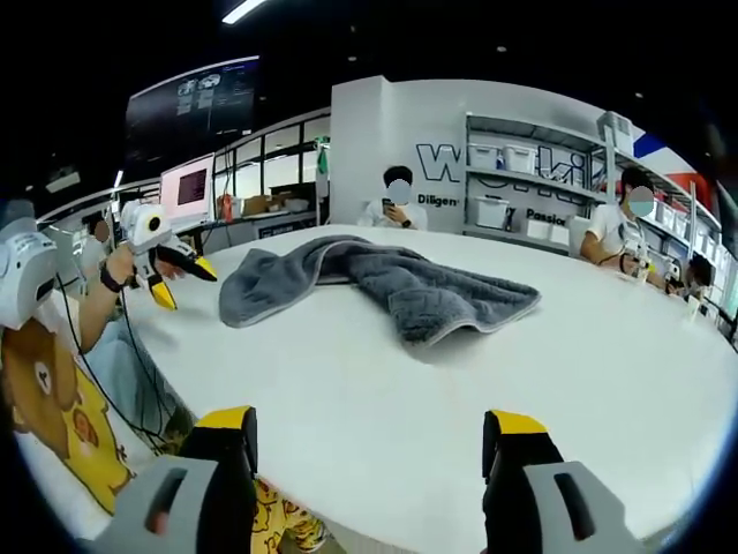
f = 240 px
range to the large white table @ 381,394 - 21 cm
extra depth of pixel 268,230 over pixel 296,263 - 188 cm
pixel 443,248 distance from viewpoint - 80 cm
greater camera distance (pixel 313,276, pixel 528,156) - pixel 528,156
pixel 228,212 z-depth - 210 cm
